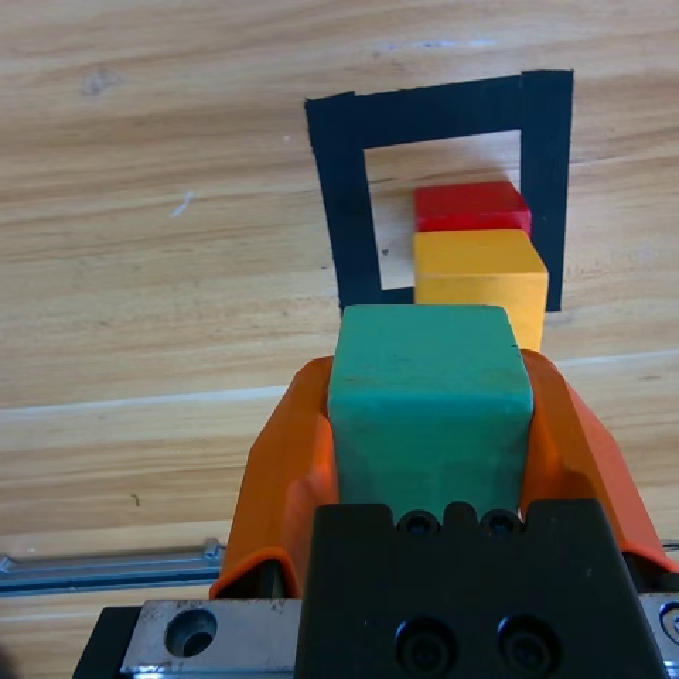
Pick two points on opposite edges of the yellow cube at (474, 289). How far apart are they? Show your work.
Real span ≈ 3.9 cm
Edge pixels: (416, 289), (546, 289)
Span in the image = 546 - 416 = 130 px
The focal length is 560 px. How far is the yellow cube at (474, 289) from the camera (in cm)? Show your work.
Depth = focal length · real span / span in the image = 560 · 3.9 / 130 = 16.8 cm
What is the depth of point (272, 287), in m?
0.253
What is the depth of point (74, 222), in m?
0.238
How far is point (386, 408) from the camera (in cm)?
11.1
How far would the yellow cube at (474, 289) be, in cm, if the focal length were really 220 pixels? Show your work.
Depth = focal length · real span / span in the image = 220 · 3.9 / 130 = 6.6 cm
